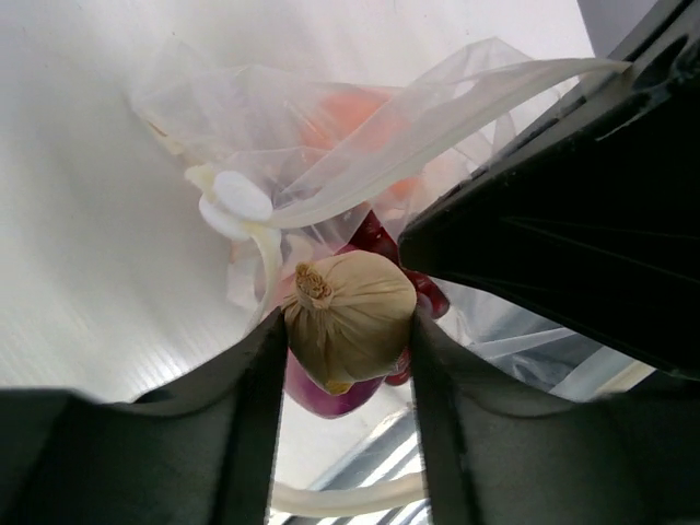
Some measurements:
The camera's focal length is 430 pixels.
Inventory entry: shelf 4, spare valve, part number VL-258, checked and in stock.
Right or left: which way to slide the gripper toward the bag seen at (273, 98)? Left
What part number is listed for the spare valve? VL-258
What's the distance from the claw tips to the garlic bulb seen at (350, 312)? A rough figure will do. 20 mm
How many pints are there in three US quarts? Six pints
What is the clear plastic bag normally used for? It is used for storing or carrying things such as food.
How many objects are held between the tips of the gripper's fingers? Just one
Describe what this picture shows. A black gripper holds a tan garlic bulb above a clear plastic bag, with red, purple and orange items in or near the bag on a pale surface.
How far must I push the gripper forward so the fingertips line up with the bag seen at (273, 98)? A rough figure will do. 201 mm
